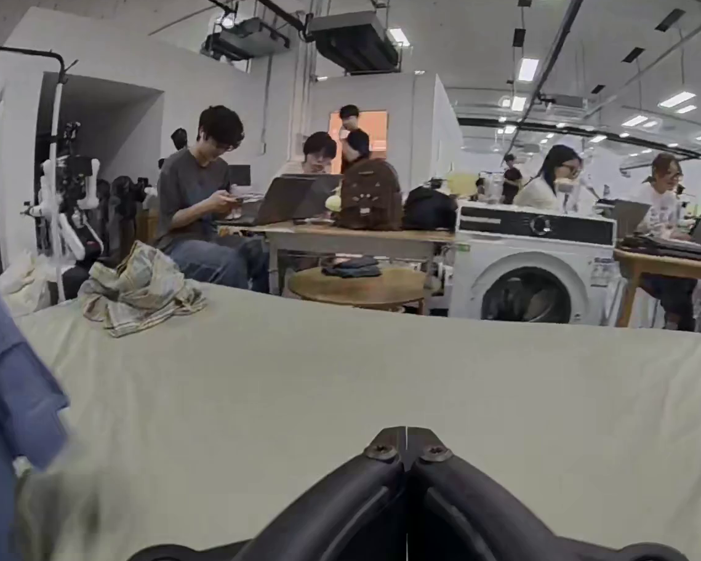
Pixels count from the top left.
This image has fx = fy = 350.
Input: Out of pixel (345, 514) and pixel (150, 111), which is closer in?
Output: Comparing pixel (345, 514) and pixel (150, 111), the smaller distance from the camera belongs to pixel (345, 514).
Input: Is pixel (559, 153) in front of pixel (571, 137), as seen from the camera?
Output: yes
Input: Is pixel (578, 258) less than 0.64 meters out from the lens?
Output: no
